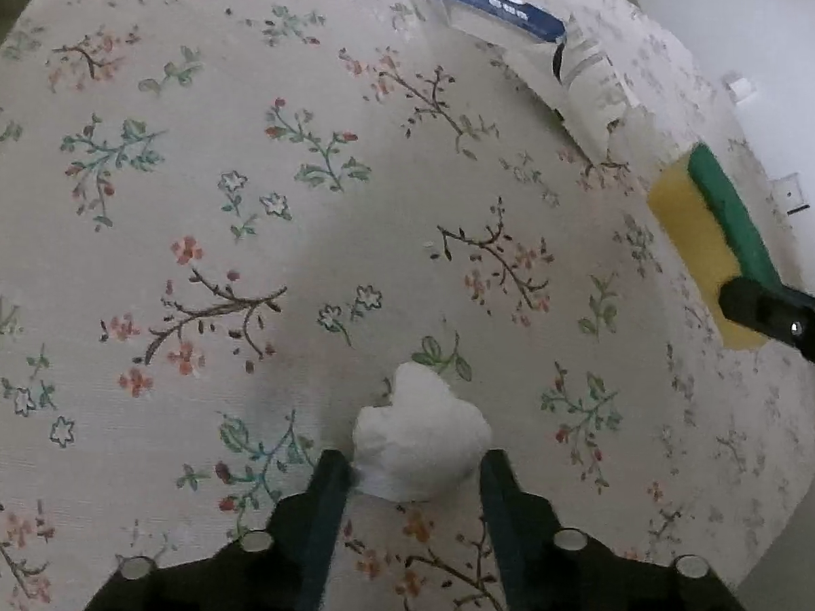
In a pixel editor, which arrow, right or left, would you hold to drag a marker placed on the sponge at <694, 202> over to the white tissue wad?
Left.
If someone behind the camera can't find the sponge, should I say check to the right or left of the white tissue wad?
Right.
Turn this picture through a full turn: is the flowery cover at <230, 180> then on the left or right of it?
Left.
Once the picture is rotated 180 degrees, which would have the larger top-origin y pixel value, the white tissue wad or the sponge?
The sponge.
Which side of the photo, bottom or top, should a crop start from so that the sponge disappears before the white tissue wad?
Top.
